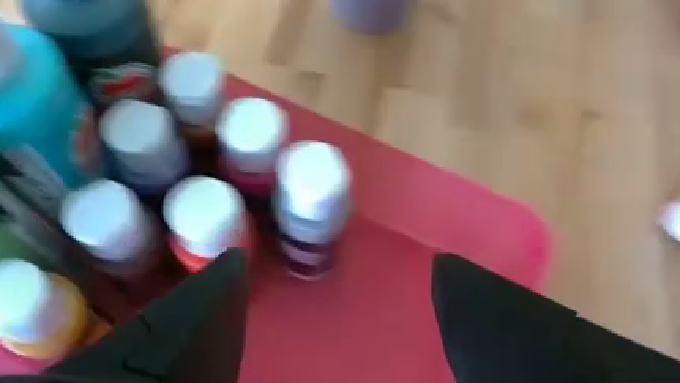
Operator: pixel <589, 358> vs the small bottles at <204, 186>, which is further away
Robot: the small bottles at <204, 186>
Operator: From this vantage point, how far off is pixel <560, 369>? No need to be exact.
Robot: 66 mm
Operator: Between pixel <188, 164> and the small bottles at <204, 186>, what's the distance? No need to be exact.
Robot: 52 mm
